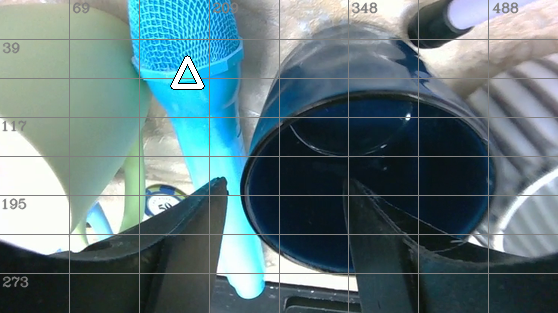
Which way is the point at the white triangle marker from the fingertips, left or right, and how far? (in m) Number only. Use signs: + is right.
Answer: -0.04
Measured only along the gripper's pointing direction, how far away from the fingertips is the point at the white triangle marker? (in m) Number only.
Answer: 0.03
